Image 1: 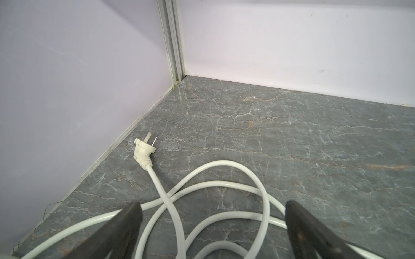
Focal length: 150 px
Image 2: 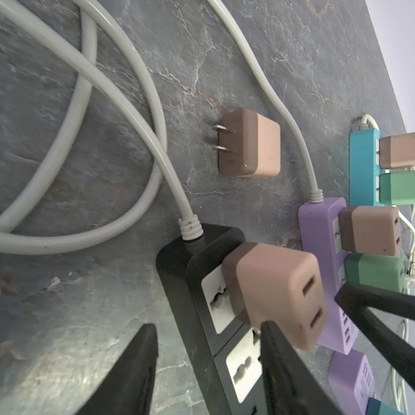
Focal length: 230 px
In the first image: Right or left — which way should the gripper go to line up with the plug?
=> left
